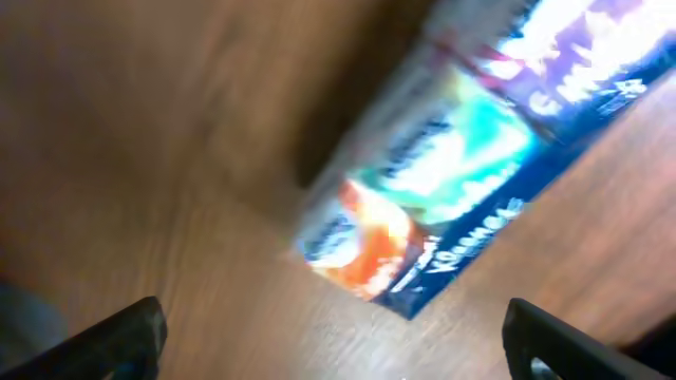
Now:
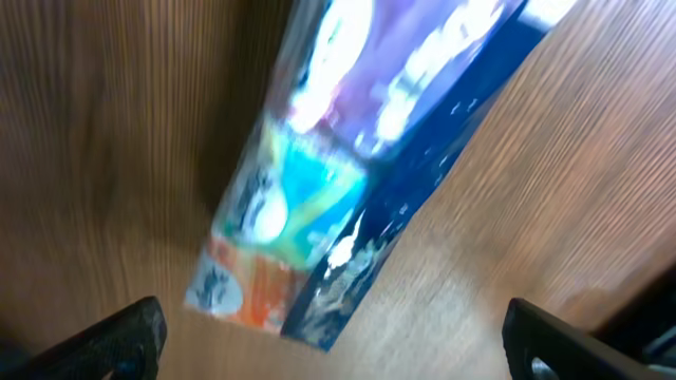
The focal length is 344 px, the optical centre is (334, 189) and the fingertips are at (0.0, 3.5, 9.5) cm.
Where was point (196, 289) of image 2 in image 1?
[306, 239]
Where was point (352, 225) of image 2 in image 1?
[507, 181]
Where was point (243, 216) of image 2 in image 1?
[396, 161]
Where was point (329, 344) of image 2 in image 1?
[412, 315]
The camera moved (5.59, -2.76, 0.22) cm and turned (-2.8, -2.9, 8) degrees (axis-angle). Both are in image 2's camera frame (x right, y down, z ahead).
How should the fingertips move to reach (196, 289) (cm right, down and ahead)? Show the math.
In image 1: (306, 239)
Lens distortion: small
With the camera's turn undone = (306, 239) rotated by (2.8, 2.9, -8) degrees = (330, 224)
Disparity in x = 330 - 196 = 134 px
Pixels from centre = 330 - 334 = -4 px
Depth = (focal length * move right - pixels from centre * move ahead) / disparity = (344 * 5.59 - (-4) * 0.22) / 134 = (1922.96 - (-0.88)) / 134 = 1923.84 / 134 = 14.4 cm
Right of the camera = (x - centre x) * depth / focal length = (196 - 334) * 14.4 / 344 = -5.8 cm
Down from the camera = (y - centre y) * depth / focal length = (289 - 189) * 14.4 / 344 = 4.2 cm
From the fingertips = (right, down, depth) - fingertips = (-5.8, 4.2, 14.4) - (0.0, 3.5, 9.5) = (-5.8, 0.7, 4.9) cm
Between the fingers? no
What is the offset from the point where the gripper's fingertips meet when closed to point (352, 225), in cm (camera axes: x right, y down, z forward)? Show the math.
In image 1: (507, 181)
Lens distortion: small
With the camera's turn undone = (507, 181) rotated by (2.8, 2.9, -8) degrees = (526, 138)
Disparity in x = 526 - 352 = 174 px
Pixels from centre = 526 - 334 = 192 px
Depth = (focal length * move right - pixels from centre * move ahead) / disparity = (344 * 5.59 - 192 * 0.22) / 174 = (1922.96 - 42.24) / 174 = 1880.72 / 174 = 10.8 cm
Right of the camera = (x - centre x) * depth / focal length = (352 - 334) * 10.8 / 344 = 0.6 cm
Down from the camera = (y - centre y) * depth / focal length = (225 - 189) * 10.8 / 344 = 1.1 cm
From the fingertips = (right, down, depth) - fingertips = (0.6, 1.1, 10.8) - (0.0, 3.5, 9.5) = (0.6, -2.4, 1.3) cm
Between the fingers? no
